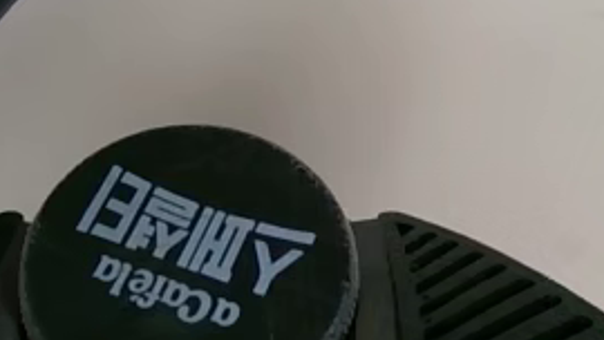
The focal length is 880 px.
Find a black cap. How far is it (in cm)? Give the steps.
Location: (189, 260)
Edges: (23, 295), (356, 295)
Size in pixels = 356 - 23 = 333 px
Real size ≈ 3.9 cm
Distance = focal length · real size / size in pixels = 880 · 3.9 / 333 = 10.3 cm
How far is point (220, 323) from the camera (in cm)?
9.9
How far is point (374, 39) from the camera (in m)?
0.340
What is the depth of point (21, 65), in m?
0.333
